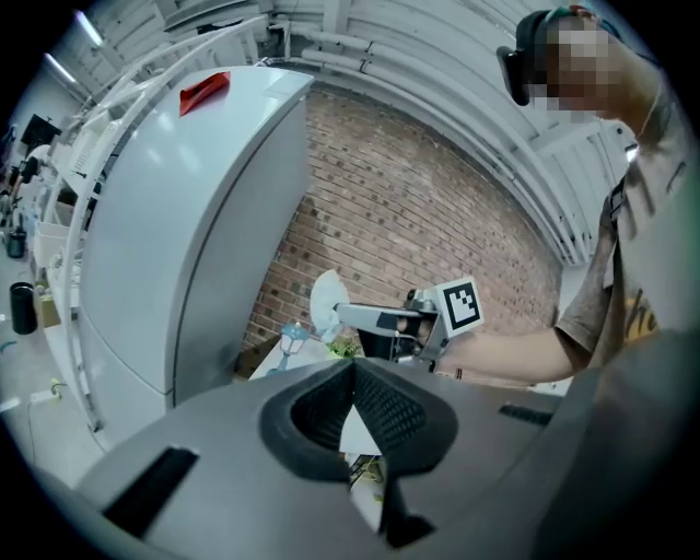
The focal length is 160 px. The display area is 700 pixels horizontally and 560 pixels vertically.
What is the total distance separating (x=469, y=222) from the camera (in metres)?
1.02

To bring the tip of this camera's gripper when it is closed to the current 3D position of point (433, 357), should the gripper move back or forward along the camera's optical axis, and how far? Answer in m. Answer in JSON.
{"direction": "forward", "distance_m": 0.087}

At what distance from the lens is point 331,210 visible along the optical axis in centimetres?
86.1

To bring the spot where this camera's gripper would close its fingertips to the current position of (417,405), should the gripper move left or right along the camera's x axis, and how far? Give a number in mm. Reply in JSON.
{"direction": "right", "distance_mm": 18}

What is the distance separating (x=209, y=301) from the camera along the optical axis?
35.3 centimetres

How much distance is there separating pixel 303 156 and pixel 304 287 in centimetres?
59.8

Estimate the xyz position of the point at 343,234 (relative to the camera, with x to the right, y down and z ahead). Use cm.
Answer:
(-3.8, -24.4, 87.2)

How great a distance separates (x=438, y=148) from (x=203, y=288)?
63.48 inches

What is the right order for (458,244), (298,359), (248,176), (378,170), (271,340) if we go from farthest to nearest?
(458,244) > (378,170) > (271,340) > (298,359) > (248,176)

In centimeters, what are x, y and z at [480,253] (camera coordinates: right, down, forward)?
(96.7, -19.7, 103.7)

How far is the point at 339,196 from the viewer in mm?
868

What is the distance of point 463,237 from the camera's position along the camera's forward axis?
3.301 feet

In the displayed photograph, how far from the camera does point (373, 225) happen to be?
898mm

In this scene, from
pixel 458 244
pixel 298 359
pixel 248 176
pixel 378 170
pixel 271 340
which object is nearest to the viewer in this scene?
pixel 248 176

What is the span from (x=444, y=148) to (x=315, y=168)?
105.0 cm

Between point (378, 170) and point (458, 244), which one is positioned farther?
point (458, 244)

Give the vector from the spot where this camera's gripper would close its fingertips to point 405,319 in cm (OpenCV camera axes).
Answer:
(5.8, -0.4, 8.3)

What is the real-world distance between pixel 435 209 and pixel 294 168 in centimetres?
88.8

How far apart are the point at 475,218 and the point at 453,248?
1.201ft

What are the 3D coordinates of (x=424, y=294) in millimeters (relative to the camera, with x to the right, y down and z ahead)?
(106, 22, 225)

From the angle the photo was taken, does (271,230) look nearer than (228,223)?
No

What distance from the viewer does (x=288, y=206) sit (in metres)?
0.65

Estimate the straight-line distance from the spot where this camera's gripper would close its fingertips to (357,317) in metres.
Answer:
0.08

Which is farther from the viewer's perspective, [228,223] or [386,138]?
[386,138]

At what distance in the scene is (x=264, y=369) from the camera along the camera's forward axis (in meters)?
0.43

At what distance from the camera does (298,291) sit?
0.83 meters

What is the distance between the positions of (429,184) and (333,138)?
702mm
